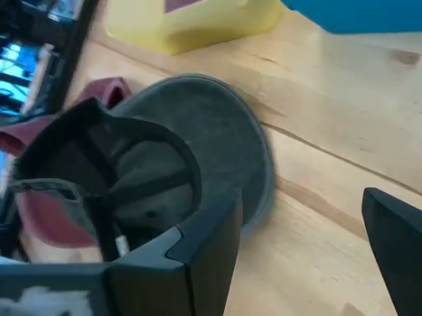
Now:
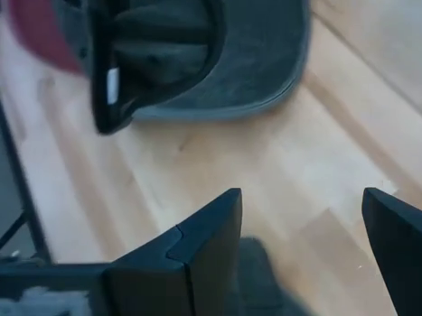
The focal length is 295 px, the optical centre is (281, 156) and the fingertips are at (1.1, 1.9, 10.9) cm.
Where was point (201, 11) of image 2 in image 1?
[175, 157]
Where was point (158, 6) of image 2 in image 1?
[140, 167]
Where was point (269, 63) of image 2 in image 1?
[244, 182]
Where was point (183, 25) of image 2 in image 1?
[164, 174]
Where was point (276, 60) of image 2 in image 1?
[248, 177]
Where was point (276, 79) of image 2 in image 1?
[254, 194]
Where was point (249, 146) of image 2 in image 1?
[255, 265]
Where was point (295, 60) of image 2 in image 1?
[265, 172]
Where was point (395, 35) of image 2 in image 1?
[337, 119]
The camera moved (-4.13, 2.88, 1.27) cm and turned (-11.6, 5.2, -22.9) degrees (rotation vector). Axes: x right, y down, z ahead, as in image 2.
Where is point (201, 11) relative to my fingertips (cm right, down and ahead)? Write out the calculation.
In image 1: (175, 157)
Lens distortion: small
Corrected for the turn = (175, 157) rotated by (11.6, -5.2, 22.9) degrees = (161, 46)
Parallax in x = 161 - 201 = -40 px
Pixels from centre = 161 - 281 = -120 px
Depth = (focal length × move right - pixels from centre × move ahead) / parallax = (295 × (-4.13) - (-120) × 1.27) / (-40) = (-1218.35 - (-152.4)) / (-40) = -1065.95 / (-40) = 26.6 cm
Right of the camera = (x - centre x) × depth / focal length = (201 - 281) × 26.6 / 295 = -7.2 cm
Down from the camera = (y - centre y) × depth / focal length = (11 - 156) × 26.6 / 295 = -13.1 cm
Offset = (right, down, depth) - fingertips = (-7.2, -13.1, 26.6) - (1.1, 1.9, 10.9) = (-8.3, -15.0, 15.7) cm
Between the fingers? no
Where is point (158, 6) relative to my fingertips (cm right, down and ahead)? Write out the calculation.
In image 1: (140, 167)
Lens distortion: small
Corrected for the turn = (140, 167) rotated by (11.6, -5.2, 22.9) degrees = (121, 41)
Parallax in x = 121 - 158 = -37 px
Pixels from centre = 121 - 281 = -160 px
Depth = (focal length × move right - pixels from centre × move ahead) / parallax = (295 × (-4.13) - (-160) × 1.27) / (-37) = (-1218.35 - (-203.2)) / (-37) = -1015.15 / (-37) = 27.4 cm
Right of the camera ≈ -11.5 cm
Down from the camera ≈ -14.1 cm
Offset = (right, down, depth) - fingertips = (-11.5, -14.1, 27.4) - (1.1, 1.9, 10.9) = (-12.6, -16.0, 16.5) cm
Between the fingers? no
